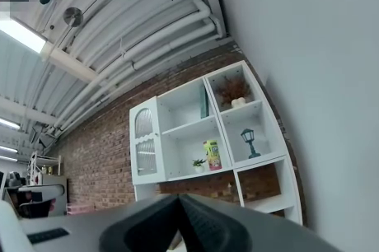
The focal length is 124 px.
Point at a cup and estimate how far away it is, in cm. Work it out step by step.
Position in the image: (211, 155)
Endpoints: (209, 140), (215, 169)
Size in the image = √((215 − 209)² + (169 − 140)²) = 30 px
Physical size ≈ 17.2 cm
Distance = focal length × physical size / size in the image = 124 × 17.2 / 30 = 71.1 cm
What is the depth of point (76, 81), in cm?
174.4
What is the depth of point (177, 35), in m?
1.17
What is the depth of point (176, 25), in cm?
97.5
